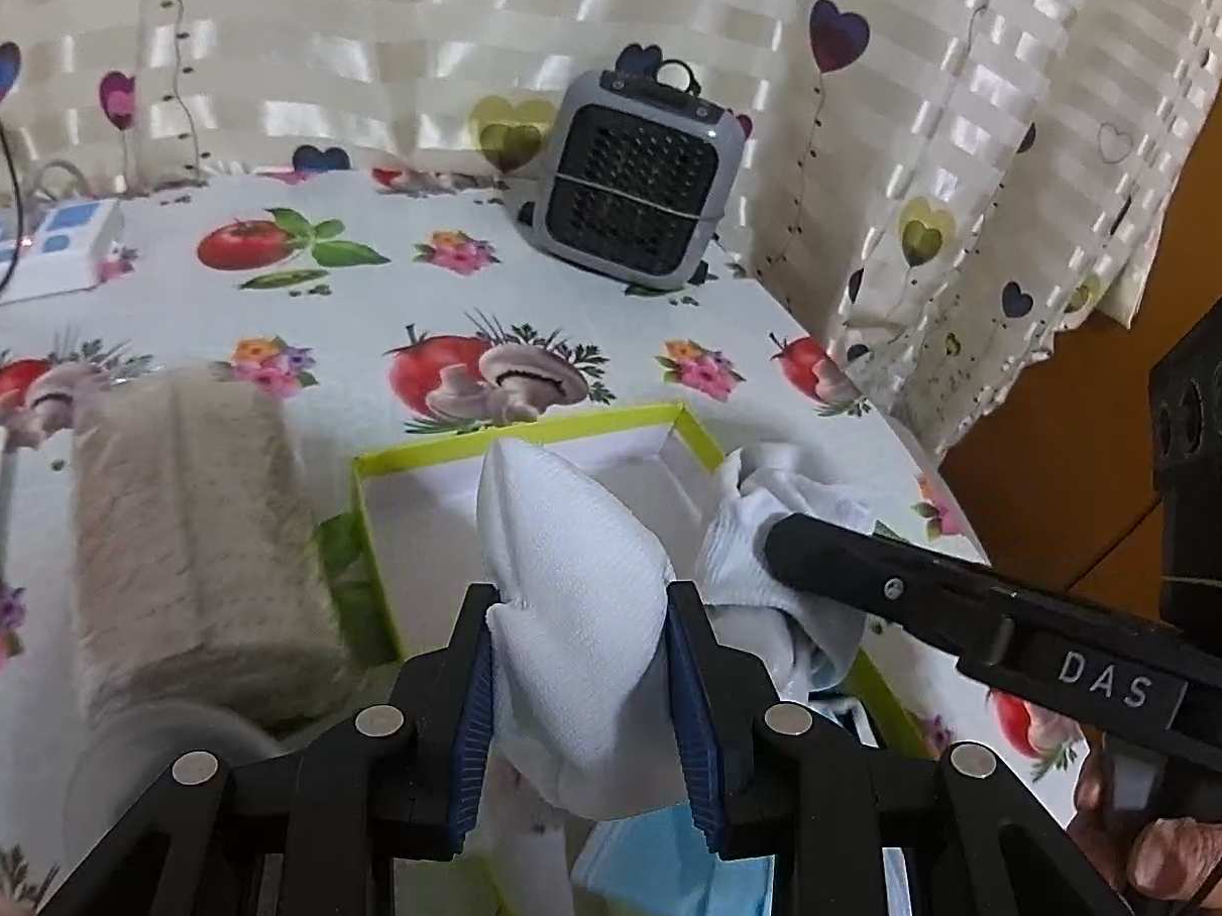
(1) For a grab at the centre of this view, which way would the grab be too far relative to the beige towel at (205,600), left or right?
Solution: Right
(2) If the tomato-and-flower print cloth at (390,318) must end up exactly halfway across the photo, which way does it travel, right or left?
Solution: Right
